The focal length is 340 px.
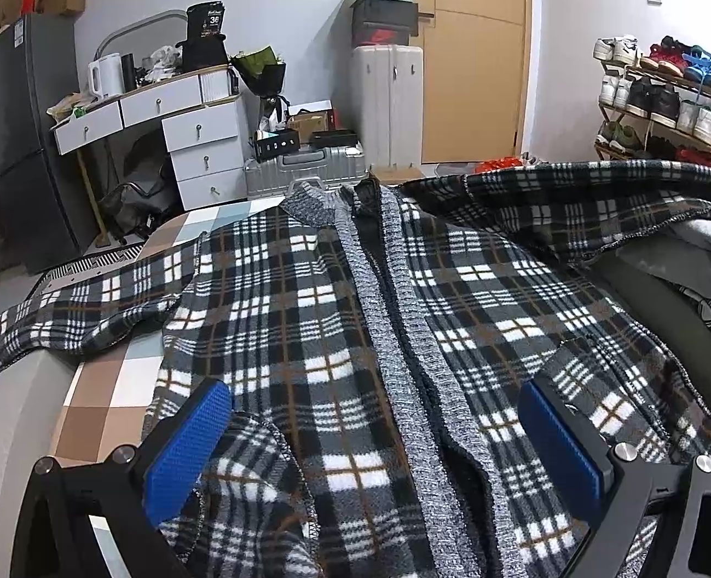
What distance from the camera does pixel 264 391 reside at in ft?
0.825

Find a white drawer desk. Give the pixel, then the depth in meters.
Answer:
(182,131), 1.154 meters

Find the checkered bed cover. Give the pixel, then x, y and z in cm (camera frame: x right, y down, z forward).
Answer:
[100, 394], at (-25.6, 10.5, 25.3)

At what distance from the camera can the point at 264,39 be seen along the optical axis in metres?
1.311

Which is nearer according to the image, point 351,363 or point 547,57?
point 351,363

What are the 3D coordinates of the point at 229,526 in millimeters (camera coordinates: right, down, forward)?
(-80, 146, 160)

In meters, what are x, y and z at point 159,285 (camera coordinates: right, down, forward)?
(-0.239, -0.004, 0.362)

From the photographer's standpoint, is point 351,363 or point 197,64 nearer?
point 351,363

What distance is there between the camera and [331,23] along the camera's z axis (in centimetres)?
131.4

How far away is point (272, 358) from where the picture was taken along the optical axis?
281 mm

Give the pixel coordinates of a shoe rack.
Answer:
(669, 104)

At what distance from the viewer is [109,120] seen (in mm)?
1005

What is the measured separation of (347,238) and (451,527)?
12.81 inches

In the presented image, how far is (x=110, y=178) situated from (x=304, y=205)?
5.741 ft

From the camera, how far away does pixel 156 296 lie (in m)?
0.349

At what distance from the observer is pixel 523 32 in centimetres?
144.3

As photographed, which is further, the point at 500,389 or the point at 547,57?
the point at 547,57

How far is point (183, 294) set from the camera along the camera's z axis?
1.089 ft

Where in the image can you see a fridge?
(7, 142)

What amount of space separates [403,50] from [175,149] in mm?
1026

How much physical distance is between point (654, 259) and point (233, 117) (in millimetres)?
1409
